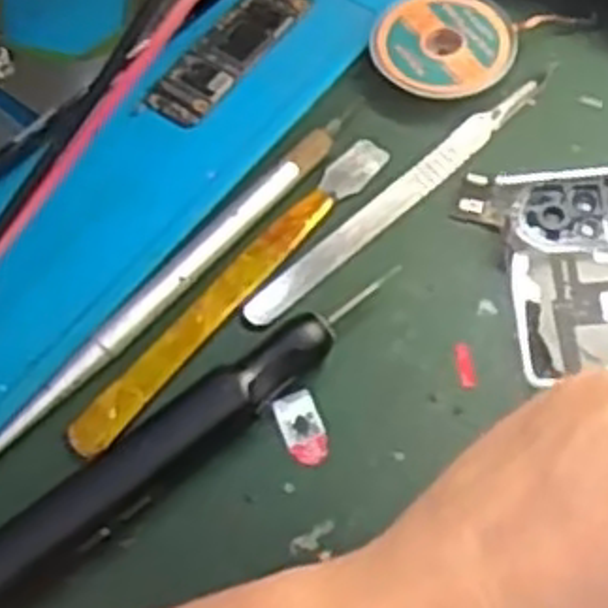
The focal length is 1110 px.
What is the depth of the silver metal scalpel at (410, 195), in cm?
32.7
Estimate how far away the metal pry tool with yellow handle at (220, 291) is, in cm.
30.3
